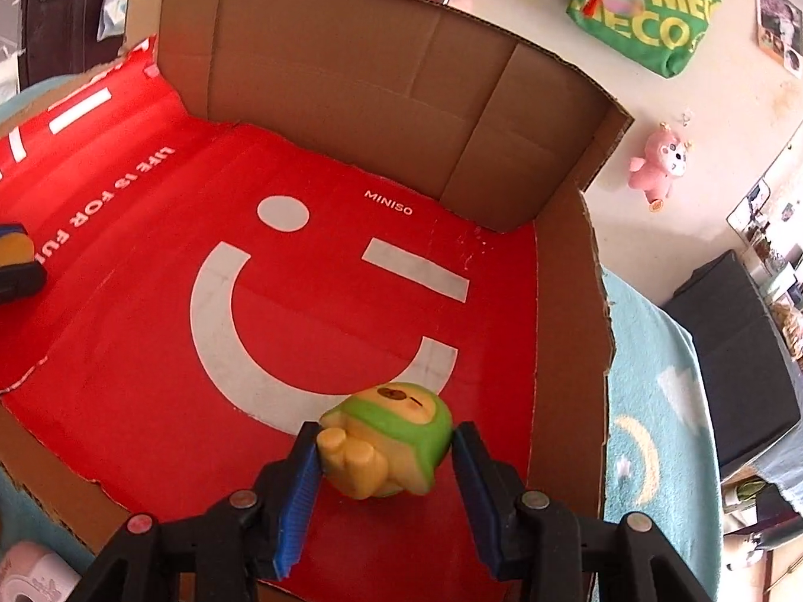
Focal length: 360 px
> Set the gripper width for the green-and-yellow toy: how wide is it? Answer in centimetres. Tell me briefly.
4.1 cm wide.
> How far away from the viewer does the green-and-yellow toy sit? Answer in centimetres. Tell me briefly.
Depth: 10.3 cm.
